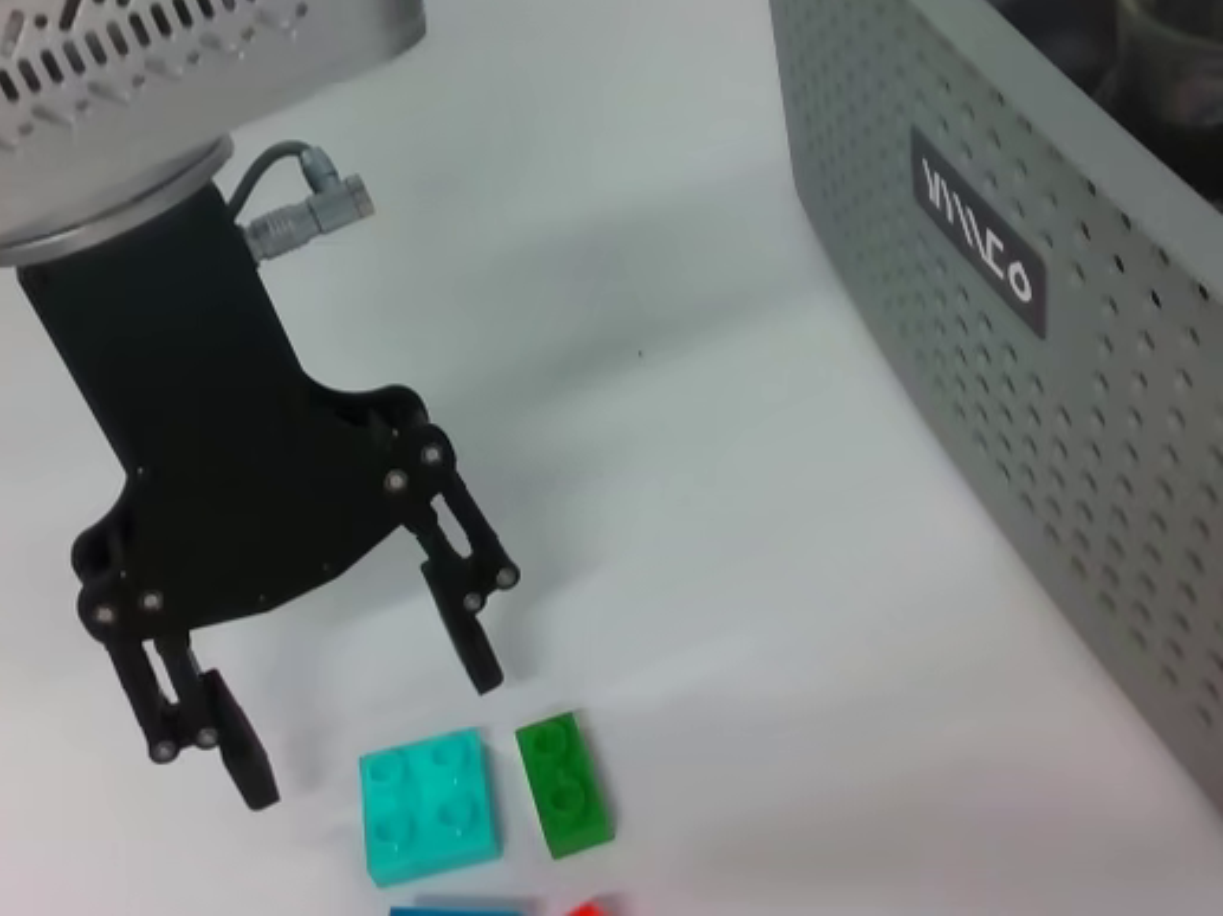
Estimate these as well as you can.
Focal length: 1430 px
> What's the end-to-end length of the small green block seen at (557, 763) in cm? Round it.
3
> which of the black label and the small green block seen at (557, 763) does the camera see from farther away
small green block
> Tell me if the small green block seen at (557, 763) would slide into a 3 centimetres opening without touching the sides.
Yes.
